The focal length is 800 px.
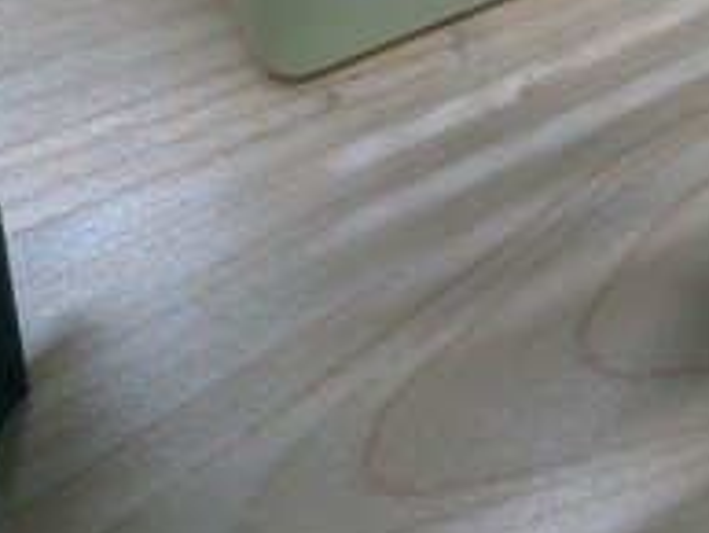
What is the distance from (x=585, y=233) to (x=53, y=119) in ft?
0.243

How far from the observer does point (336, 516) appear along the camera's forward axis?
9.2cm

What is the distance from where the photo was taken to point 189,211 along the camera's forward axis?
0.104m

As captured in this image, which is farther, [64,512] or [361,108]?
[361,108]

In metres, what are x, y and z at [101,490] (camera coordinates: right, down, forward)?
(-0.029, 0.026, 0.092)

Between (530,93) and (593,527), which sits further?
(530,93)

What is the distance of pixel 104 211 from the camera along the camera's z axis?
0.340 ft

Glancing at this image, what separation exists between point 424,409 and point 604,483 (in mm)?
22

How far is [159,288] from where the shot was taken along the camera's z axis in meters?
0.100

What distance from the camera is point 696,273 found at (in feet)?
0.342

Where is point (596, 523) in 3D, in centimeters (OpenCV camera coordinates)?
(2.8, 2.9, 9.3)

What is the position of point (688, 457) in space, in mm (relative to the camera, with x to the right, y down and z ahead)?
(39, 23, 96)

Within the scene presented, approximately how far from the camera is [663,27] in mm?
118

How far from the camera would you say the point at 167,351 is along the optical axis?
0.320ft

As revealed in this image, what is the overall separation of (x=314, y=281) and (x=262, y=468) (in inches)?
0.94

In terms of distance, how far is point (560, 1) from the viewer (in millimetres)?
119

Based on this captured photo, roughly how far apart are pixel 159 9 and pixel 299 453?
6.7 centimetres

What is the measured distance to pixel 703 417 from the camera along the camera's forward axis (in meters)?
0.098

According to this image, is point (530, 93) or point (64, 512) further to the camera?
point (530, 93)

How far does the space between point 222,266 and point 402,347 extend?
0.082 feet
